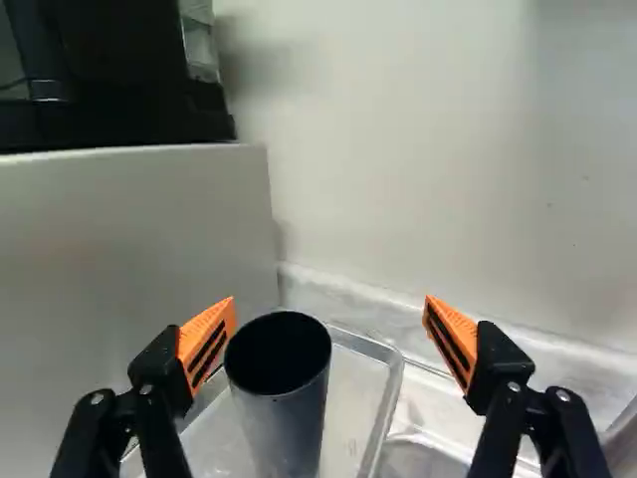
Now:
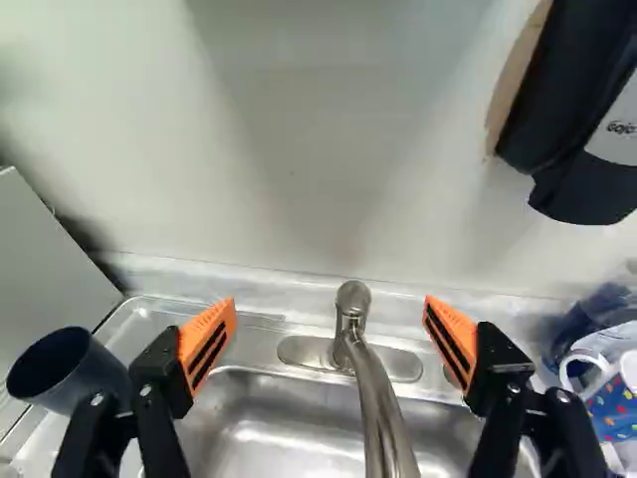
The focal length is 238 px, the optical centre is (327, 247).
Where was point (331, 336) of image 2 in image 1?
hidden
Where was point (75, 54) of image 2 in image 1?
[369, 47]
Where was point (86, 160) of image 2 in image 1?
[314, 158]
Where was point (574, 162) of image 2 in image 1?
out of view
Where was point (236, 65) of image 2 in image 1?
[567, 49]
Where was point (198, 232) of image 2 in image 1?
[396, 248]
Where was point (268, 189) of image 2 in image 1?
[533, 198]
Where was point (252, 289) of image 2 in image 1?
hidden
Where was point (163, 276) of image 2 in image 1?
[328, 294]
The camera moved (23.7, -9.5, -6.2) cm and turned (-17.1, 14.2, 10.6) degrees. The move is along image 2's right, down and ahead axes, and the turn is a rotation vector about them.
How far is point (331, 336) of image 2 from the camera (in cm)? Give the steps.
In image 1: hidden, so can't triangulate
Estimated depth ≈ 45.9 cm
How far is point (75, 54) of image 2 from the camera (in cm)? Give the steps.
In image 1: (369, 47)
Lens distortion: too large to triangulate
Estimated depth ≈ 26.8 cm
